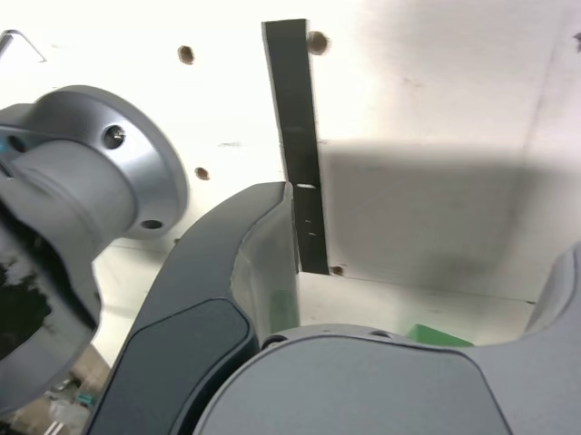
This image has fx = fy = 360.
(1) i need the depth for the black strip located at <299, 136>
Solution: Its depth is about 178 mm.
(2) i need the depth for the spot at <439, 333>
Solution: Its depth is about 237 mm.
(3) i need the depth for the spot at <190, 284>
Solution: Its depth is about 80 mm.
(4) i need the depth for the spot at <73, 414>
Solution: Its depth is about 3125 mm.
